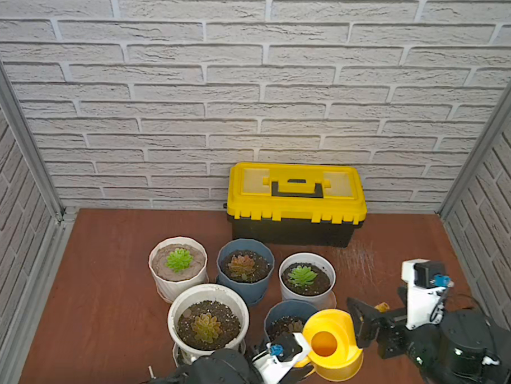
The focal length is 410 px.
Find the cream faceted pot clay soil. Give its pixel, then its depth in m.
(177, 263), 0.952 m
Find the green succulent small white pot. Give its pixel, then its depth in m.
(301, 276), 0.951 m
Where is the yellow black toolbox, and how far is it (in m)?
(290, 204), 1.019 m
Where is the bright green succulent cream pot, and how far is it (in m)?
(179, 259), 0.953 m
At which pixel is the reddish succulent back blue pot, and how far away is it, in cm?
(241, 265), 96.6 cm
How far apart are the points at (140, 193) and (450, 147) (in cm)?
88.1
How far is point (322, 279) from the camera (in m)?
0.968
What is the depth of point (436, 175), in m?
1.159
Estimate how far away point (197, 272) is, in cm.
94.0
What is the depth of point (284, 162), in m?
1.125
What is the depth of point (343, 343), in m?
0.627
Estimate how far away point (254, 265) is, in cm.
97.9
